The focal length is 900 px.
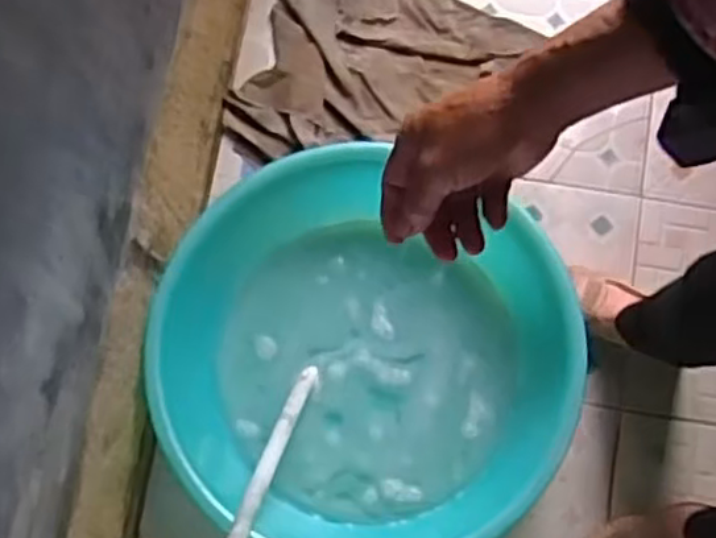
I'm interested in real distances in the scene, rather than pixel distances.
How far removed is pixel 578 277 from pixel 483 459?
27.5cm

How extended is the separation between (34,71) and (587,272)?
75.4 centimetres

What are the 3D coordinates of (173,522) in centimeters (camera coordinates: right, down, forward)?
(-24.7, 34.0, 121.1)

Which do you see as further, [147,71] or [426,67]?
[426,67]

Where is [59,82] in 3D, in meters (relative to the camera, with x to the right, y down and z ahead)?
(-0.259, -0.162, 0.793)

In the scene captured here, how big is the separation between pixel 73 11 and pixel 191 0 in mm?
378

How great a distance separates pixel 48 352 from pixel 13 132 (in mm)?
191

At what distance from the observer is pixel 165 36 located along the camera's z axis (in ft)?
3.238

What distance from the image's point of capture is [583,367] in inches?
47.80

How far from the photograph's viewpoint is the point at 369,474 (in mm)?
1174

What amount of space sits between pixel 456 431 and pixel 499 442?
2.26 inches

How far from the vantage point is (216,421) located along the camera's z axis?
1.192 metres

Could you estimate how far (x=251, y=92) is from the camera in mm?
1319

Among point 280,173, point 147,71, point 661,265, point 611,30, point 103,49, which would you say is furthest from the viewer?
point 661,265

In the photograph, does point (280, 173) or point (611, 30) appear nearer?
point (611, 30)

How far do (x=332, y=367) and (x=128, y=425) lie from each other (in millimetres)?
288

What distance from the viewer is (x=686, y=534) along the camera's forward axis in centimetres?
109.7

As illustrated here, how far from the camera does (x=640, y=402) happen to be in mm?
1205

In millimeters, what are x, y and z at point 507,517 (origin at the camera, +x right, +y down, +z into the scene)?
(178, 297, 1068)

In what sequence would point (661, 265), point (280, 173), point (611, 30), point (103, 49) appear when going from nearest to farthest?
1. point (611, 30)
2. point (103, 49)
3. point (280, 173)
4. point (661, 265)

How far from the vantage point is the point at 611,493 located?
1176mm

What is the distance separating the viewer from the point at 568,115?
46.5cm
